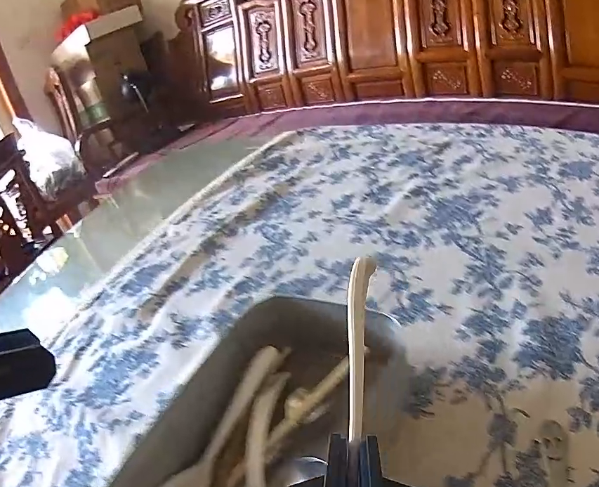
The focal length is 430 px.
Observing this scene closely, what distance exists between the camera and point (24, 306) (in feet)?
2.06

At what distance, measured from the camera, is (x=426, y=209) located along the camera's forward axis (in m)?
0.46

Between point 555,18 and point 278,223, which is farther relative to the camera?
point 555,18

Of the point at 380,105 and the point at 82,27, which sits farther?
the point at 82,27

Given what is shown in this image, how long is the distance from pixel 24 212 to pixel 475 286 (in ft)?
5.61

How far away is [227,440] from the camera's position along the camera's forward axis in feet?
0.84

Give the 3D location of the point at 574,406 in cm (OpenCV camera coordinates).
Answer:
(16.8, 9.3, 21.2)

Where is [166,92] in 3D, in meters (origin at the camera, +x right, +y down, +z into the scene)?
(-0.651, -0.761, 1.972)

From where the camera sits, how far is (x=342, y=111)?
4.465 ft

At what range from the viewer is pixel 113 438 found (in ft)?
1.01

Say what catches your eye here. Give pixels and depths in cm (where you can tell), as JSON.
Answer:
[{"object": "white plastic fork", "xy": [356, 353]}, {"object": "tray", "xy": [187, 389], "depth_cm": 26.0}]

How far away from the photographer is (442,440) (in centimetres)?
22.6

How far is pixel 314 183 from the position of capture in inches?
23.79

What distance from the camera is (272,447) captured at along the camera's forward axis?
0.24 metres

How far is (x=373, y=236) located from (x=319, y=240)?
6.0 centimetres

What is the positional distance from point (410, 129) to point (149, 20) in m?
1.87

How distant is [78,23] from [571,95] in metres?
2.07

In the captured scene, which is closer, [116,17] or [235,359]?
[235,359]
